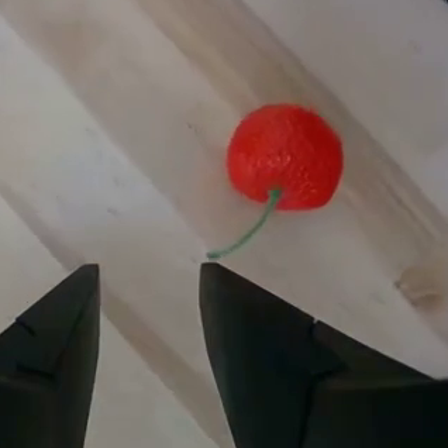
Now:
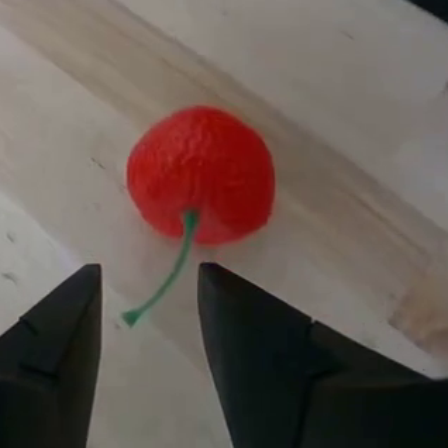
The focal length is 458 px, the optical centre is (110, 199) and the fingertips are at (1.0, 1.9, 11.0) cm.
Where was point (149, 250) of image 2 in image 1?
[230, 206]
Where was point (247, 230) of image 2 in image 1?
[316, 207]
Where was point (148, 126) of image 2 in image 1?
[243, 109]
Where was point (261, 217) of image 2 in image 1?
[326, 198]
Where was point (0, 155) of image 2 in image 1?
[113, 109]
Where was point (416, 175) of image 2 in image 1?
[439, 177]
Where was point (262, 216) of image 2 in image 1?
[327, 198]
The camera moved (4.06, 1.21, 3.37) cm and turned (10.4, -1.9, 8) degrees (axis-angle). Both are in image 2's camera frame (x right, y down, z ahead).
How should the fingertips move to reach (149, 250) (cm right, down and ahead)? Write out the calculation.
Same point in image 1: (230, 206)
Lens distortion: small
Corrected for the turn = (230, 206) rotated by (-10.4, 1.9, -8) degrees = (254, 272)
Disparity in x = 254 − 149 = 105 px
Pixels from centre = 254 − 110 = 144 px
Depth = (focal length × move right − pixels from centre × move ahead) / disparity = (458 × 4.06 − 144 × 3.37) / 105 = (1859.48 − 485.28) / 105 = 1374.2 / 105 = 13.1 cm
Right of the camera = (x − centre x) × depth / focal length = (149 − 110) × 13.1 / 458 = 1.1 cm
Down from the camera = (y − centre y) × depth / focal length = (250 − 199) × 13.1 / 458 = 1.5 cm
From the fingertips = (right, down, depth) − fingertips = (1.1, 1.5, 13.1) − (1.0, 1.9, 11.0) = (0.1, -0.4, 2.1) cm
Between the fingers? no
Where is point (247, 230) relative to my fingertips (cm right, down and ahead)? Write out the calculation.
Same point in image 1: (316, 207)
Lens distortion: small
Corrected for the turn = (316, 207) rotated by (-10.4, 1.9, -8) degrees = (343, 261)
Disparity in x = 343 − 247 = 96 px
Pixels from centre = 343 − 110 = 233 px
Depth = (focal length × move right − pixels from centre × move ahead) / disparity = (458 × 4.06 − 233 × 3.37) / 96 = (1859.48 − 785.21) / 96 = 1074.27 / 96 = 11.2 cm
Right of the camera = (x − centre x) × depth / focal length = (247 − 110) × 11.2 / 458 = 3.4 cm
Down from the camera = (y − centre y) × depth / focal length = (230 − 199) × 11.2 / 458 = 0.8 cm
From the fingertips = (right, down, depth) − fingertips = (3.4, 0.8, 11.2) − (1.0, 1.9, 11.0) = (2.4, -1.1, 0.2) cm
Between the fingers? maybe
